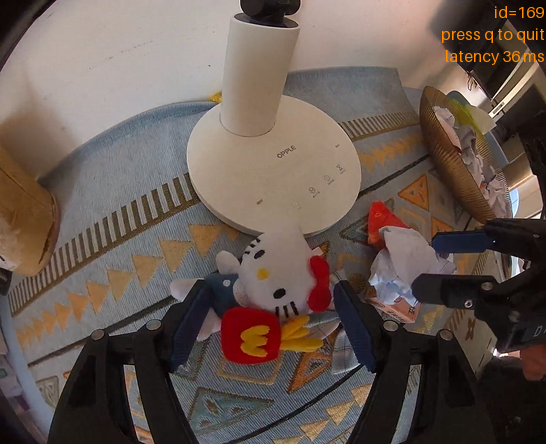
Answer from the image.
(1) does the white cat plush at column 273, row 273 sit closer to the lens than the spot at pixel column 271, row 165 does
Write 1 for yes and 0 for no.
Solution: 1
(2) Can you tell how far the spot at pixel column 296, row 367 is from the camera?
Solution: Maybe 13.3 cm.
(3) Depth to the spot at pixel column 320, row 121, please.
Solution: It's 19.2 cm away.
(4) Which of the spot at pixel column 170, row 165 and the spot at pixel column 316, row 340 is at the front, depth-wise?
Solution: The spot at pixel column 316, row 340 sits closer.
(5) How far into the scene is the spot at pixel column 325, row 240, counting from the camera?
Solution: I'd estimate 17.0 cm.
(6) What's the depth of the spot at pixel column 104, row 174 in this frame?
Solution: The camera is 15.0 cm from the spot at pixel column 104, row 174.
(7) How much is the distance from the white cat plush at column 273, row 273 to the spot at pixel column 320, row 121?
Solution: Somewhere around 16.2 cm.
